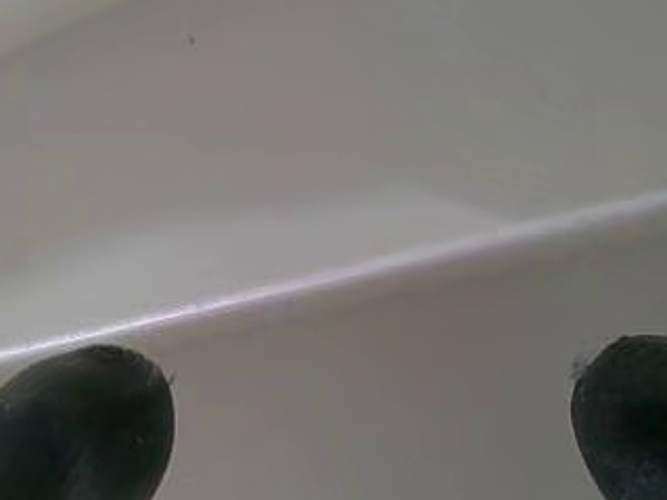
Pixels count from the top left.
Prompt: Tell me the distance from the viewpoint to point (139, 486). Measure in cm. Tell me briefly.
Response: Depth: 9.4 cm.

Prompt: How far into the scene is point (103, 373), counting from the camera? Measure in cm. Tell me briefly.
Response: Roughly 8.7 cm.

Prompt: Point (141, 455): more than 5 cm from the lens or not?
Response: yes

Prompt: Can you measure point (586, 411) to point (141, 455)? Measure in cm. Tell me briefly.
Response: About 5.2 cm apart.

Prompt: Depth of point (586, 411) from the viewer? Measure in cm. Answer in a sentence.
Response: It's 9.9 cm away.

